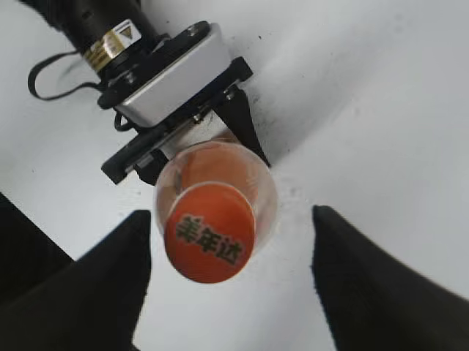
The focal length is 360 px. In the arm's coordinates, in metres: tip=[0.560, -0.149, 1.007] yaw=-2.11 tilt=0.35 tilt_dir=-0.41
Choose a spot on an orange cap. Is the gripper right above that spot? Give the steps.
Orange cap: at (209, 232)
Spot straight below the gripper: (232, 237)
Offset right in the picture ≈ -0.006 m
Offset up in the picture ≈ 0.006 m
Picture right, in the arm's axes = (cos(yaw), sin(yaw)) = (cos(-2.11), sin(-2.11)) = (-0.513, -0.858)
Picture up, in the arm's axes = (-sin(yaw), cos(yaw)) = (0.858, -0.513)
Move = offset right × picture right + offset up × picture up = -0.006 × (-0.513, -0.858) + 0.006 × (0.858, -0.513) = (0.008, 0.002) m
Target = tip + move = (0.560, -0.149) + (0.008, 0.002) = (0.568, -0.147) m
Length of the move = √(0.008² + 0.002²) = 0.008 m
Lined up (within 0.02 m)? 0.008 < 0.02, so yes
